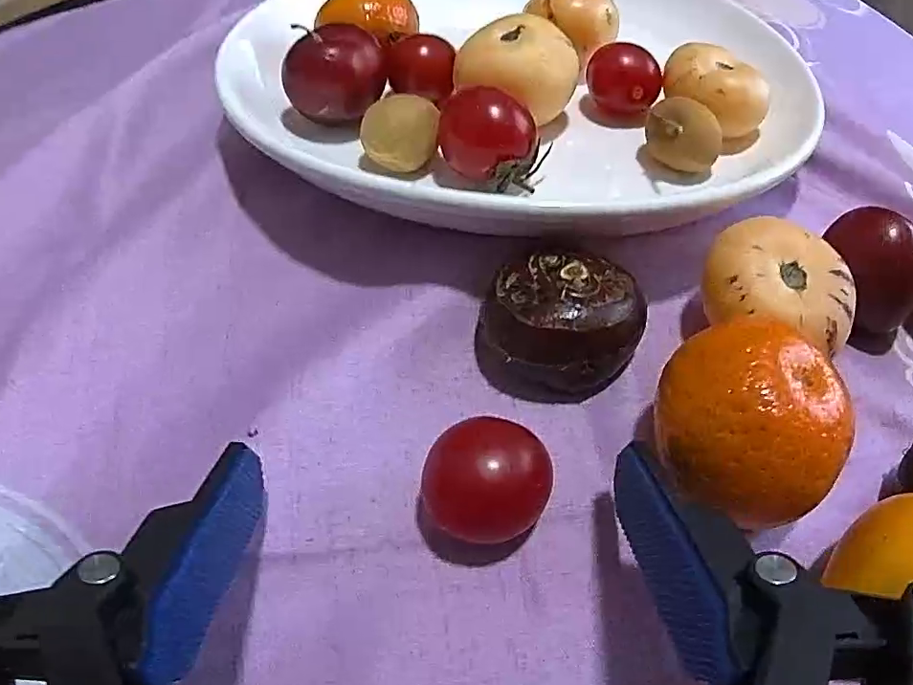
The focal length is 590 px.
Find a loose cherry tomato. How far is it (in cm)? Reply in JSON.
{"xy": [485, 479], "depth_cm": 11.3}
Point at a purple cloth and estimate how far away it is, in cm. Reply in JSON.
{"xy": [55, 315], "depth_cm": 16.5}
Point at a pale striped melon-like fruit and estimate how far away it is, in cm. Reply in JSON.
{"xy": [779, 286], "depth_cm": 13.5}
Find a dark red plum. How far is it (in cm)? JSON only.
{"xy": [877, 269], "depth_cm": 14.0}
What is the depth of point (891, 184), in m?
0.190
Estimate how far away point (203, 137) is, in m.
0.229
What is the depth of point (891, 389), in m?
0.143
